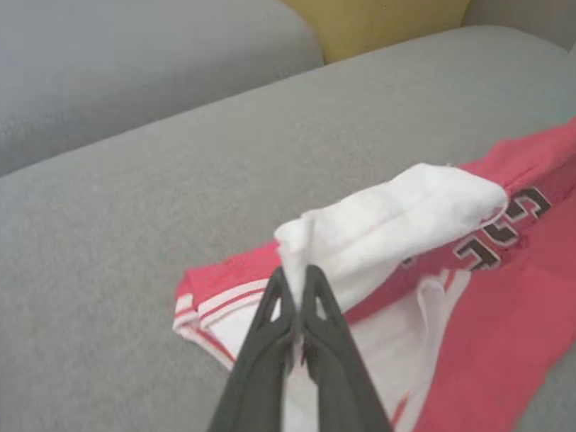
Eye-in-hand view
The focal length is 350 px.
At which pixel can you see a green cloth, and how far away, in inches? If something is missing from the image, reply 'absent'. absent
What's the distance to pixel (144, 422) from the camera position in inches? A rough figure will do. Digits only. 7
